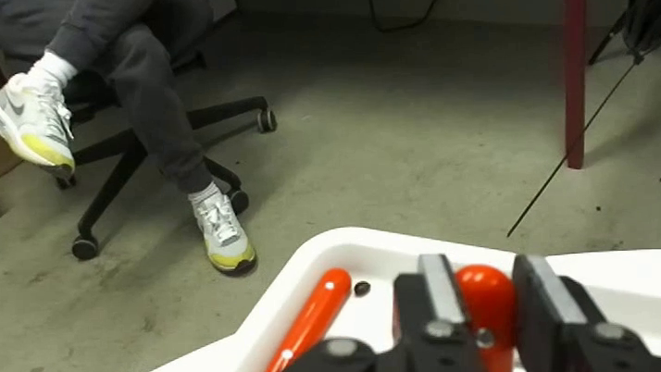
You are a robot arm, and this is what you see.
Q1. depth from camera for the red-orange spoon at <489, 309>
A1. The red-orange spoon at <489, 309> sits about 15.8 centimetres away.

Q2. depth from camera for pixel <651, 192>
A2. Pixel <651, 192> sits about 156.9 centimetres away.

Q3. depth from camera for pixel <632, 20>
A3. Pixel <632, 20> sits about 54.6 centimetres away.

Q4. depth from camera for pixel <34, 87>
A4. Pixel <34, 87> sits about 134.5 centimetres away.

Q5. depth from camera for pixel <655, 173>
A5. Pixel <655, 173> sits about 162.2 centimetres away.

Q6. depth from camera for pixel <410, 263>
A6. Pixel <410, 263> sits about 37.7 centimetres away.

